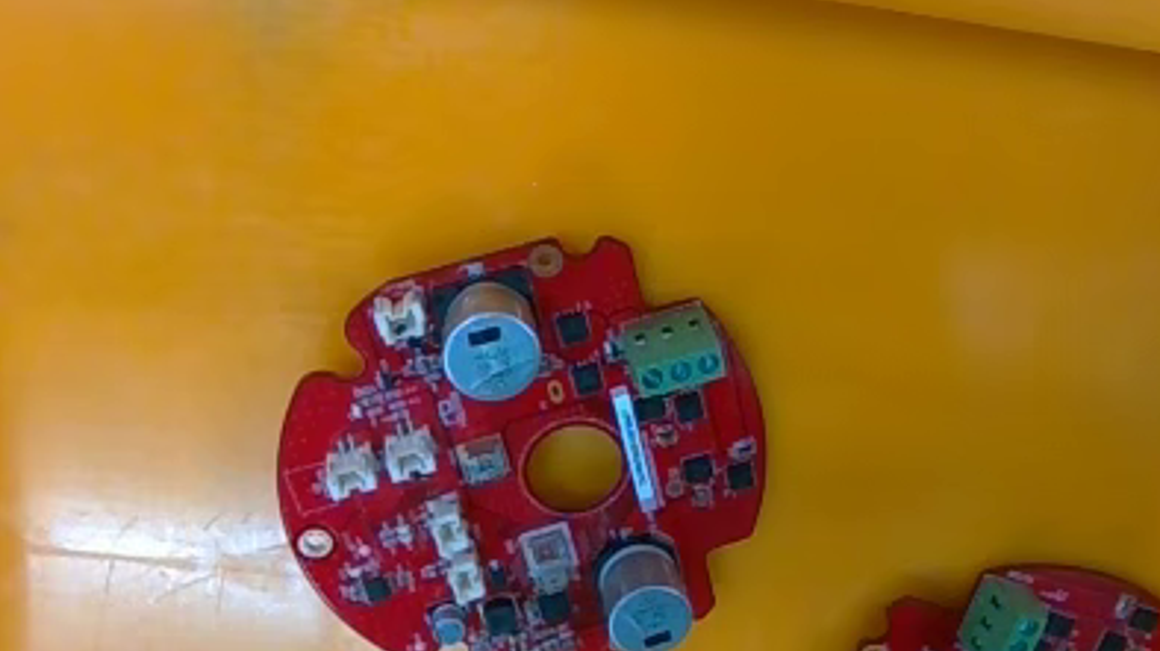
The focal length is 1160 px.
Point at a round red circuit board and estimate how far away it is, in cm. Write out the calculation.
Position in the image: (410, 511)
Opposite edges: (292, 547), (753, 385)
Size in pixels = √((753 - 292)² + (547 - 385)²) = 489 px
Actual size ≈ 9.1 cm
Depth = focal length · actual size / size in pixels = 1160 · 9.1 / 489 = 21.6 cm
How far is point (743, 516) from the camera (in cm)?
23.0
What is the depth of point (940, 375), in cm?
22.3
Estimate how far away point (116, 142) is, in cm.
19.8
